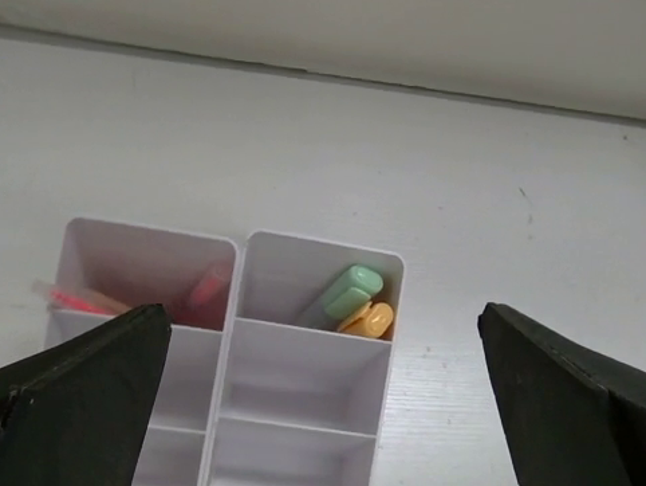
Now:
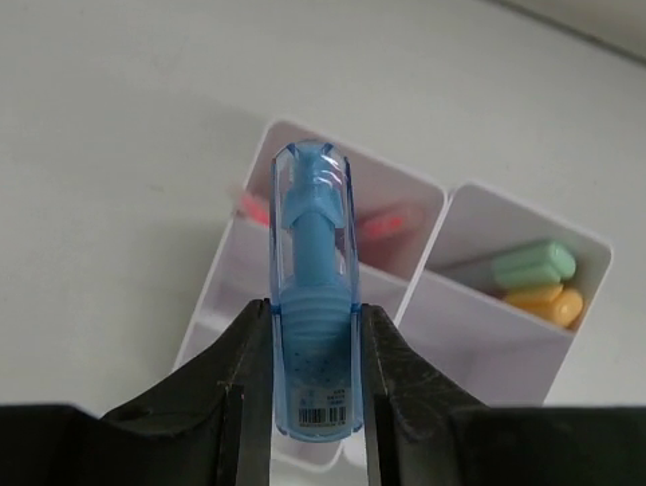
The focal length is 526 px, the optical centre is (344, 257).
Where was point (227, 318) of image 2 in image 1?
hidden
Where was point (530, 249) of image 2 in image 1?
[340, 276]
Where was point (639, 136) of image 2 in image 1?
[476, 159]
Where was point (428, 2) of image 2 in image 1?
[258, 91]
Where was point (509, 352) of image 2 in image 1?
[362, 376]
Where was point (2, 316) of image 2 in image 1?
out of view
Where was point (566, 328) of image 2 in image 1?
[380, 338]
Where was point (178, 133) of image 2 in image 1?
[38, 253]
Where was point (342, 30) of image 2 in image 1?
[182, 131]
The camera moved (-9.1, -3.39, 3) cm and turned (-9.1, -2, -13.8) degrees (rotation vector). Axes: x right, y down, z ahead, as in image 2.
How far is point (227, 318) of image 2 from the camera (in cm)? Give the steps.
In image 1: hidden, so can't triangulate
Depth ≈ 34.7 cm
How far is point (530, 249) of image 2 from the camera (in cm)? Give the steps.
In image 1: (340, 276)
Lens distortion: small
Corrected for the turn = (340, 276) rotated by (9.1, 2, 13.8) degrees = (364, 194)
Disparity in x = 364 - 530 = -166 px
Pixels from centre = 364 - 344 = 20 px
Depth = (focal length × move right - pixels from centre × move ahead) / disparity = (526 × (-9.1) - 20 × 3) / (-166) = (-4786.6 - 60) / (-166) = -4846.6 / (-166) = 29.2 cm
